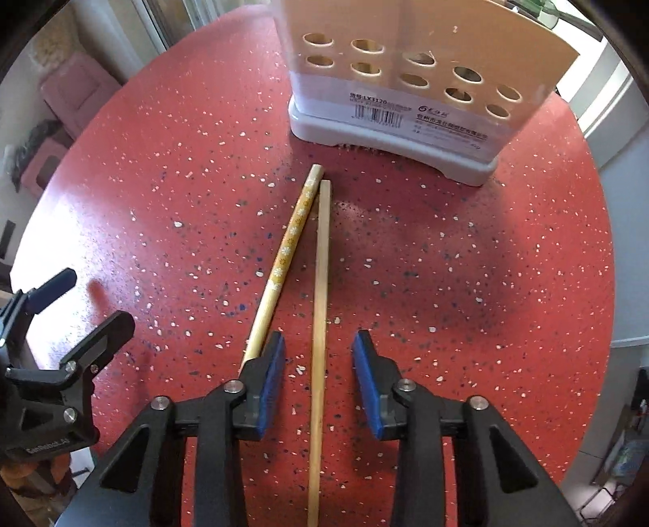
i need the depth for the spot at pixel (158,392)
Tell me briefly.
Roughly 117 mm.
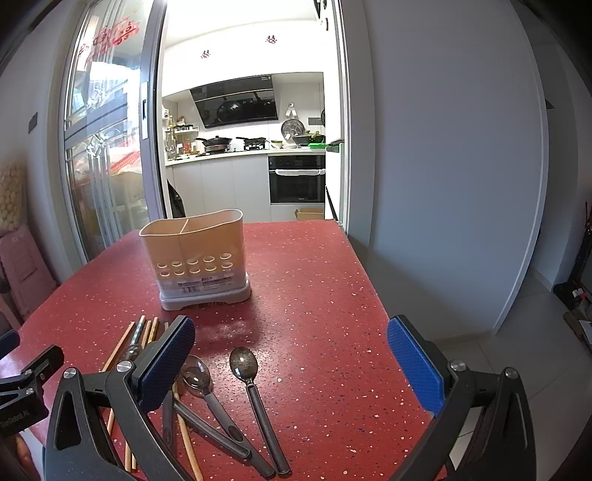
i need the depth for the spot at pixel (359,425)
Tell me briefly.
Roughly 160 mm.
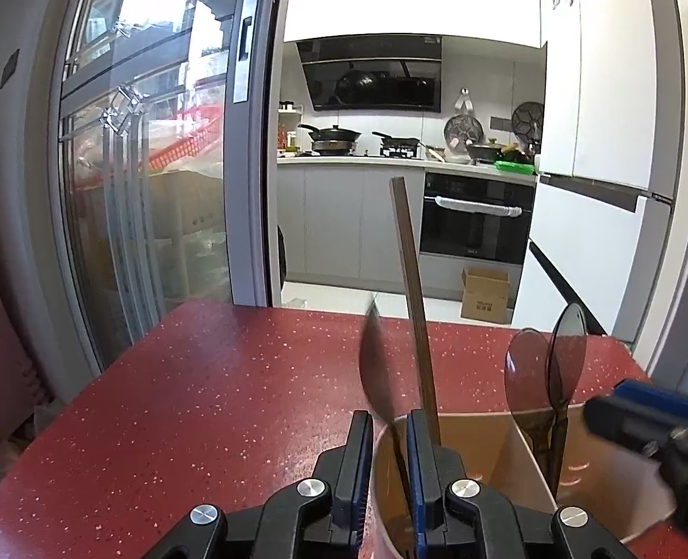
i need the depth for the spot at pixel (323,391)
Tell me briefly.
Roughly 361 mm.
